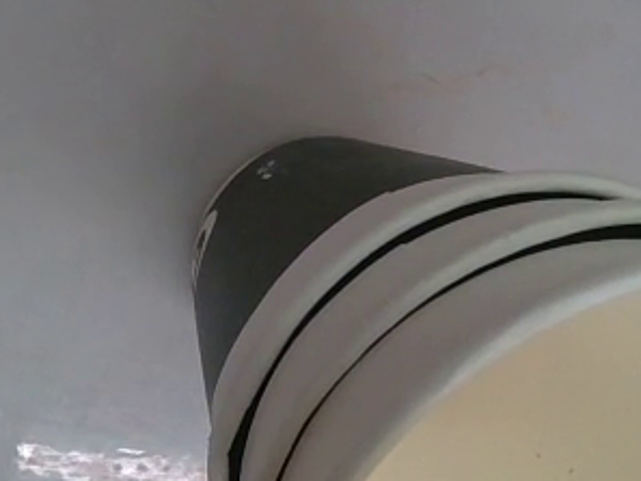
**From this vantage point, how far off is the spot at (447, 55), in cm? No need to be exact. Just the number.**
22

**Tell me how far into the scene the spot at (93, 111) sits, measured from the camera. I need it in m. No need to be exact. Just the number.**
0.20

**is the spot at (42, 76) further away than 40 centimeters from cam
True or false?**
False.

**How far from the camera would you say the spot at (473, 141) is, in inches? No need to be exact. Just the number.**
9

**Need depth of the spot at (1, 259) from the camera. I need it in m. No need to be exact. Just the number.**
0.20

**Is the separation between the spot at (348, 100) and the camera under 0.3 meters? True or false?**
True.

